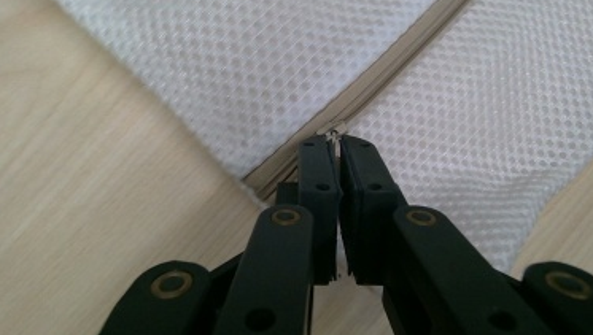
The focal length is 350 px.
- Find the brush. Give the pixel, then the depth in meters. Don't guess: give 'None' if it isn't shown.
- None
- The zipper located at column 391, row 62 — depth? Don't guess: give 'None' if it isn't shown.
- around 0.120 m
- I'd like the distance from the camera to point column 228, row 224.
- around 0.122 m
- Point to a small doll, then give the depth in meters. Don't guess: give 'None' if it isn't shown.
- None
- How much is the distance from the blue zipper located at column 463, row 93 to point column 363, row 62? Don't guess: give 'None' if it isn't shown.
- None
